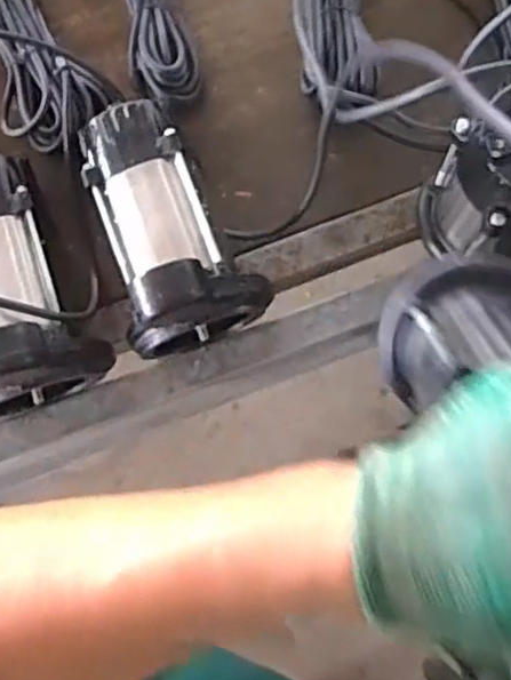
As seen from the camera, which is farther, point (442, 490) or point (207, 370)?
point (207, 370)

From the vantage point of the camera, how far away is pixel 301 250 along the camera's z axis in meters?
0.663

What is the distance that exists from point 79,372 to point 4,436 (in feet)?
0.373

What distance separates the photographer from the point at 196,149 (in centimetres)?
69.2

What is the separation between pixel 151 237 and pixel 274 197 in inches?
5.59

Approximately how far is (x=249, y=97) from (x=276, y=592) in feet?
1.696

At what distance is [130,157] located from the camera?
23.52 inches

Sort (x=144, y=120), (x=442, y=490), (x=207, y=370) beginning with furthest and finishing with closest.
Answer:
1. (x=207, y=370)
2. (x=144, y=120)
3. (x=442, y=490)

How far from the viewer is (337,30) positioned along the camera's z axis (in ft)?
2.102

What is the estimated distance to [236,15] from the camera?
2.302ft

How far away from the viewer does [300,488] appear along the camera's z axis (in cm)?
30.0

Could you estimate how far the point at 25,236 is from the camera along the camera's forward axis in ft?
1.983

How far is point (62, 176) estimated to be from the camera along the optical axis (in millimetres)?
661

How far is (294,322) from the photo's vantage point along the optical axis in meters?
0.656

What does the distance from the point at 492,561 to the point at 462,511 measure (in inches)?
0.64

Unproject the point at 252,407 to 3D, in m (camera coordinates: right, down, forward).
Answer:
(-0.006, 0.116, 1.390)

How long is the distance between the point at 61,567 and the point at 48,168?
1.451 feet

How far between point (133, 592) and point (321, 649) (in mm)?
1150

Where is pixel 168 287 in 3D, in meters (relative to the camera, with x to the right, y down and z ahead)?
(-0.060, -0.038, 0.509)

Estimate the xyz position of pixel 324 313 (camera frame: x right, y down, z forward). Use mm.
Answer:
(61, -25, 657)

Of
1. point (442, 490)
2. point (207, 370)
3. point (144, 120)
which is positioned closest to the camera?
point (442, 490)

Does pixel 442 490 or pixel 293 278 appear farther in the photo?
pixel 293 278

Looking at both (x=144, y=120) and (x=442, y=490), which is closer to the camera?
(x=442, y=490)
